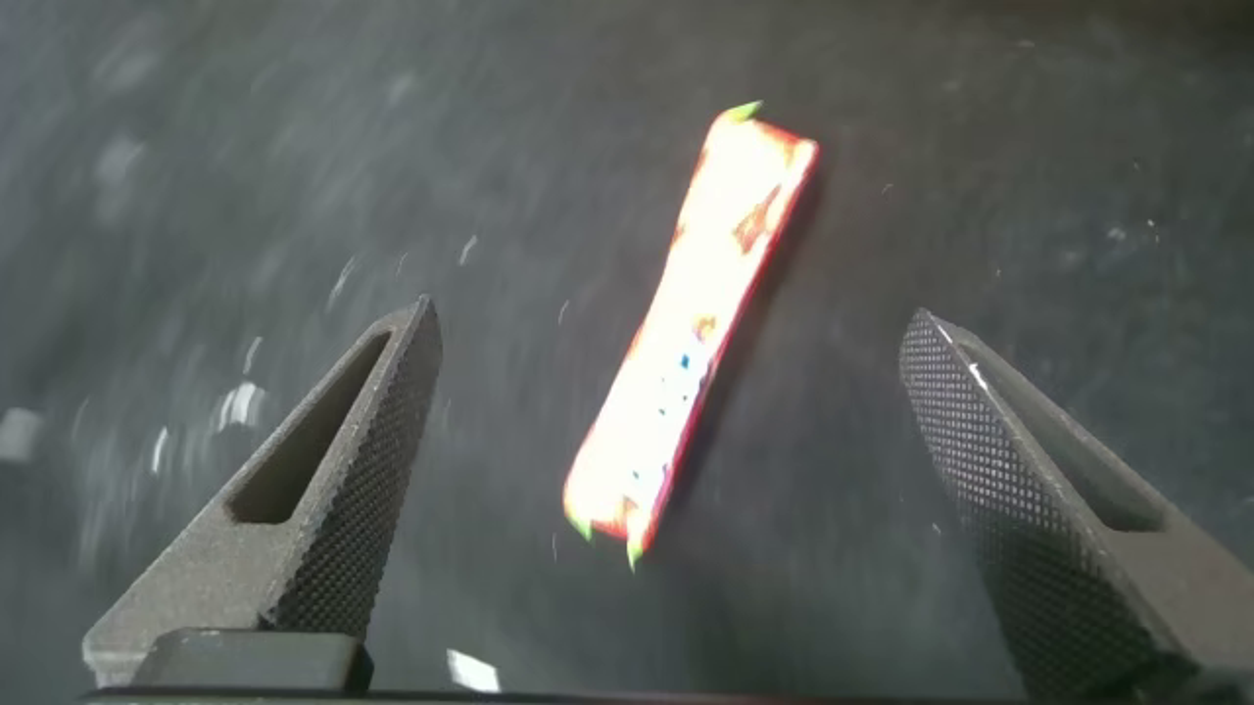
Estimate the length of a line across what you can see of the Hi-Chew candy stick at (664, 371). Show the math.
Real size ≈ 12.9 cm
Endpoints: (597, 528), (770, 127)
Apparent size = sqrt((770 - 597)^2 + (528 - 127)^2) = 437 px
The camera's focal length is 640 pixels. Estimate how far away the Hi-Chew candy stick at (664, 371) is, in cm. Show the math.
Depth = focal length * real size / apparent size = 640 * 12.9 / 437 = 18.9 cm
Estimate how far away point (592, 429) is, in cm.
19.8
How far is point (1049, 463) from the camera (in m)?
0.087
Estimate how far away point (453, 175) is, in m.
0.213
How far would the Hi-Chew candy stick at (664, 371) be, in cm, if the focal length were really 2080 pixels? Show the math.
Depth = focal length * real size / apparent size = 2080 * 12.9 / 437 = 61.4 cm
